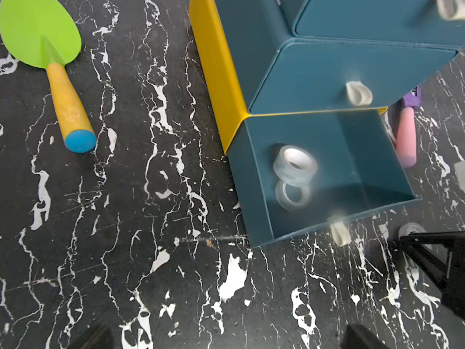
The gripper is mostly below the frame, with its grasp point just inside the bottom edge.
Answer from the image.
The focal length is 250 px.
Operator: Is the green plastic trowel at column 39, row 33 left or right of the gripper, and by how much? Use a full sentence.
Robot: In the left-right direction, the green plastic trowel at column 39, row 33 is displaced from the claw by 20.4 cm left.
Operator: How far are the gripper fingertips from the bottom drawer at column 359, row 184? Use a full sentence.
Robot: The Euclidean distance from the gripper fingertips to the bottom drawer at column 359, row 184 is 29.9 cm.
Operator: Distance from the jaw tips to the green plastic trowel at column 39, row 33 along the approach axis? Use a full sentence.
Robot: The along-axis distance from the fingertips to the green plastic trowel at column 39, row 33 works out to 24.9 cm.
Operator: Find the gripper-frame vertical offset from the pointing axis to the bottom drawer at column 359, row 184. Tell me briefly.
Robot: Shift 4.5 cm down.
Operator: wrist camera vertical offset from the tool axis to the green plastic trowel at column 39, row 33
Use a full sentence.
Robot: In the gripper's frame, the green plastic trowel at column 39, row 33's up/down displacement from the approach line is 11.6 cm up.
